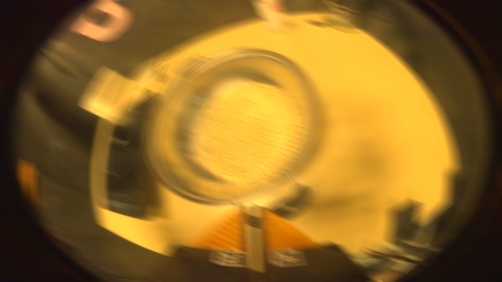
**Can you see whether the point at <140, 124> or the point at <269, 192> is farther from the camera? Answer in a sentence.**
Of the two, the point at <140, 124> and the point at <269, 192>, the farther is the point at <140, 124>.

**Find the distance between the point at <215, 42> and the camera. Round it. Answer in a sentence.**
The point at <215, 42> has a depth from the camera of 43 cm.

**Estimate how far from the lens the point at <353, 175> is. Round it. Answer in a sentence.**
Seen from the camera, the point at <353, 175> lies at a depth of 19 cm.

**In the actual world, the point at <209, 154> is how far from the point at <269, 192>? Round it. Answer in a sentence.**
Going straight from the point at <209, 154> to the point at <269, 192> covers 13 cm.

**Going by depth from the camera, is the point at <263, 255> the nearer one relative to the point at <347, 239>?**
yes

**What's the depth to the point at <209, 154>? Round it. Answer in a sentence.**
The estimated depth of the point at <209, 154> from the camera is 27 cm.

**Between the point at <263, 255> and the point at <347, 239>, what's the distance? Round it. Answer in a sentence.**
The point at <263, 255> and the point at <347, 239> sit about 19 cm from each other.

